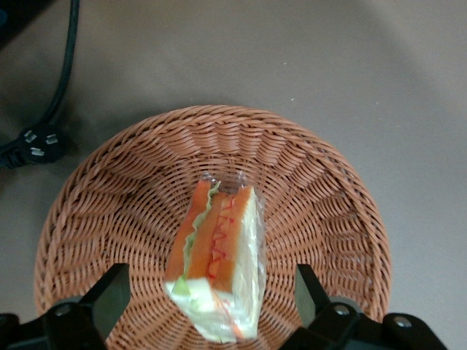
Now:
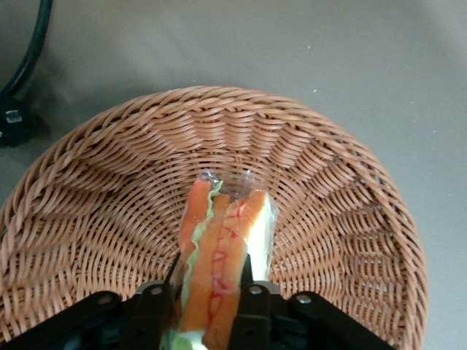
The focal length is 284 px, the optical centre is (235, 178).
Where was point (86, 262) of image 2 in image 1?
[113, 251]
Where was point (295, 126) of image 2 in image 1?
[272, 132]
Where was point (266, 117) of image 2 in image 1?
[249, 127]
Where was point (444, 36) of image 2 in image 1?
[400, 45]
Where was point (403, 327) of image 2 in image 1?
[373, 289]
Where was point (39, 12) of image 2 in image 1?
[65, 54]
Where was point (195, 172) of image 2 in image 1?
[197, 173]
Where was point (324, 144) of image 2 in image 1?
[296, 144]
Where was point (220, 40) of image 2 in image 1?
[211, 64]
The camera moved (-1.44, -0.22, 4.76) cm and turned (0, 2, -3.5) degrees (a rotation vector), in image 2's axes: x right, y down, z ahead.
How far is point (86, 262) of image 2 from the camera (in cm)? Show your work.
In image 1: (113, 251)
Lens distortion: small
Corrected for the turn = (113, 251) rotated by (0, -2, 3.5) degrees = (97, 244)
Parallax in y = 244 - 262 = -18 px
Pixels from centre = 244 - 178 = 66 px
Depth = (focal length * move down - pixels from centre * move ahead) / parallax = (284 * (-0.22) - 66 * 4.76) / (-18) = (-62.48 - 314.16) / (-18) = -376.64 / (-18) = 20.9 cm
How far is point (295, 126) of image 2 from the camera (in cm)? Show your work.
In image 1: (272, 132)
Lens distortion: small
Corrected for the turn = (272, 132) rotated by (0, -2, 3.5) degrees = (265, 134)
Parallax in x = 265 - 295 = -30 px
Pixels from centre = 265 - 235 = 30 px
Depth = (focal length * move right - pixels from centre * move ahead) / parallax = (284 * (-1.44) - 30 * 4.76) / (-30) = (-408.96 - 142.8) / (-30) = -551.76 / (-30) = 18.4 cm
